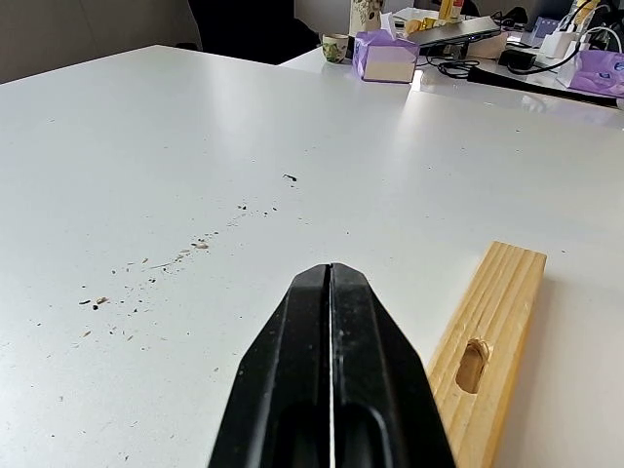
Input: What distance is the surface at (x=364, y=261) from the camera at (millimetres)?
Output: About 209 millimetres from the camera.
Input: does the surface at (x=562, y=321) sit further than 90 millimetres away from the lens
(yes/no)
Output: Yes
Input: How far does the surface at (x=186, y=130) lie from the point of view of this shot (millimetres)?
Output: It's 337 millimetres away.
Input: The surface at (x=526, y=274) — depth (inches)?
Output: 7.1 inches or so.
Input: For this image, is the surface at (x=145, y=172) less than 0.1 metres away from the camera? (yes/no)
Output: No
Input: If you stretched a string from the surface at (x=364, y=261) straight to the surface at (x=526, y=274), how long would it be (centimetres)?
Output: ~9.8 centimetres
